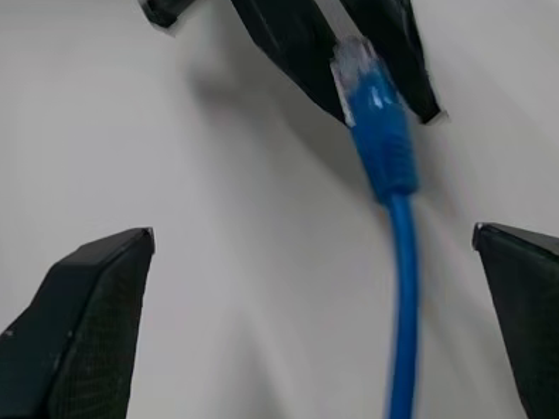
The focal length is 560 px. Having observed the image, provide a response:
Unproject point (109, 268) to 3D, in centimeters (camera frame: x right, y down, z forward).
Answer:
(-2.4, 0.8, 7.7)

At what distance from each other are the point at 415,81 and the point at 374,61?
0.012 metres

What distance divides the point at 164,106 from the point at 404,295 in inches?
5.17

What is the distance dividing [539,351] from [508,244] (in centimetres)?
1.8

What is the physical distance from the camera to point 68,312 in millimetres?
67

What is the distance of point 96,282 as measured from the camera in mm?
73

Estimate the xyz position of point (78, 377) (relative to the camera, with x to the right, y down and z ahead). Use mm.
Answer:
(-24, 20, 65)

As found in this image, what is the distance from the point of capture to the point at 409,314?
0.393ft

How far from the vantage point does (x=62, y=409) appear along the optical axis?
0.061m

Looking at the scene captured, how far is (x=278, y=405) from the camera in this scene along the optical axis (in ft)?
0.502

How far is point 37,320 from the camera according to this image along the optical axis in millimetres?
66

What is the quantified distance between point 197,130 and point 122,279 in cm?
13.1

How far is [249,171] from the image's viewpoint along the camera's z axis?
0.641 ft

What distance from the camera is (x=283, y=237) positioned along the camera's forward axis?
180 mm

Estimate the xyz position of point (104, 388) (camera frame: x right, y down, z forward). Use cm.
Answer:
(-2.3, 2.4, 7.4)

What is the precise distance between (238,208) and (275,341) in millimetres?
48

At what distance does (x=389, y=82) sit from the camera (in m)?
0.132
